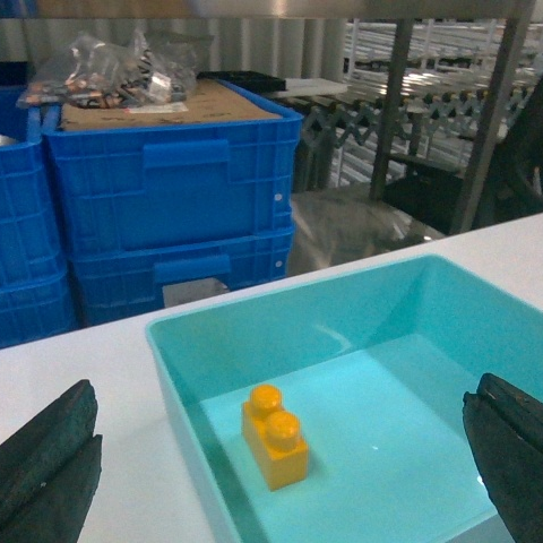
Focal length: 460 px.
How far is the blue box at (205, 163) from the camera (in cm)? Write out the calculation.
Actual size ~ 30.2 cm
Edges: (58, 184), (294, 152)
Size in pixels = sqrt((294 - 58)**2 + (184 - 152)**2) = 238 px
Depth = focal length * actual size / size in pixels = 460 * 30.2 / 238 = 58.4 cm
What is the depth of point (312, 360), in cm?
47.2
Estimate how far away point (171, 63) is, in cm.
76.5
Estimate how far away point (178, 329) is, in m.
0.386
